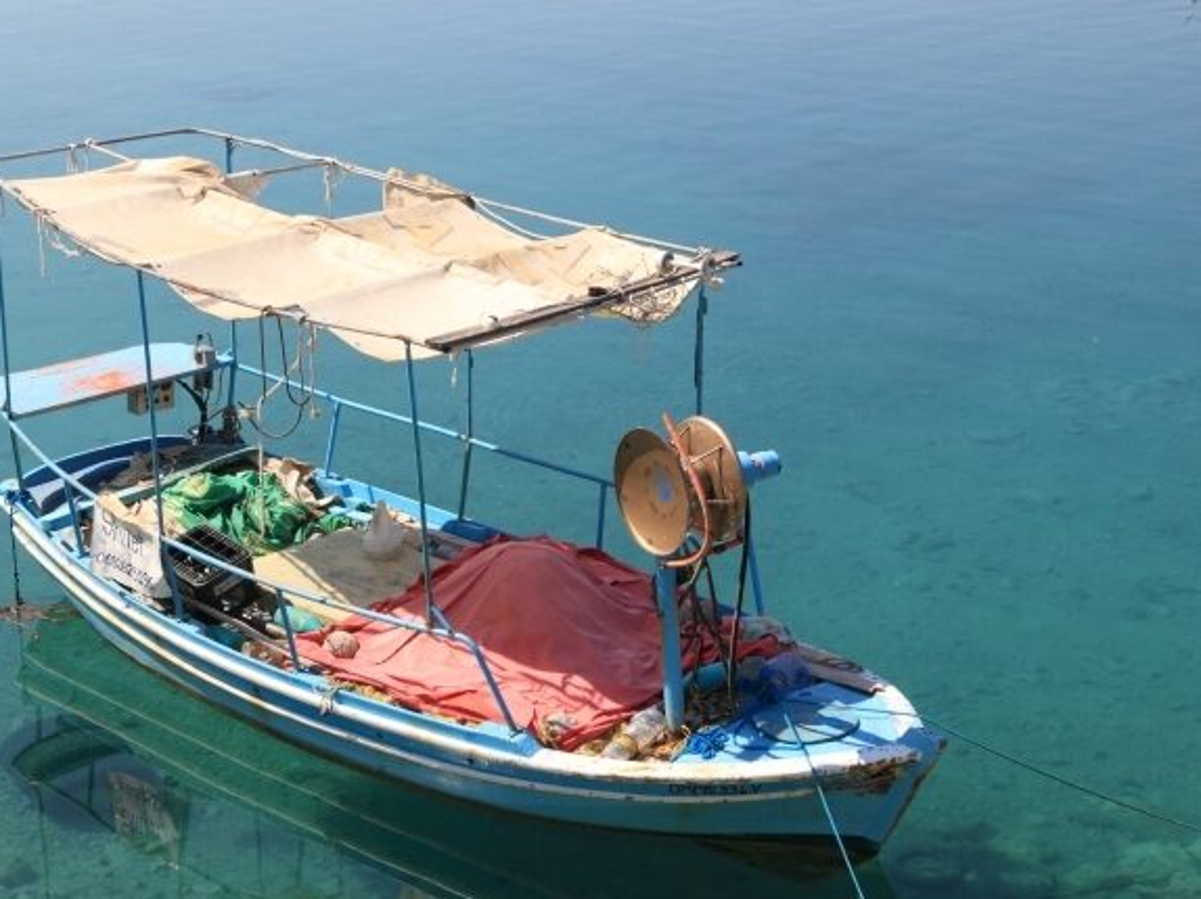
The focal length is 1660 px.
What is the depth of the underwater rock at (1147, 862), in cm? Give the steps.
Opposite edges: (1117, 862), (1185, 854)
Physical span ≈ 43.0 cm
Span in pixels = √((1185 − 1117)² + (862 − 854)²) = 68 px
Depth = focal length × physical span / span in pixels = 1660 × 43.0 / 68 = 1049.7 cm
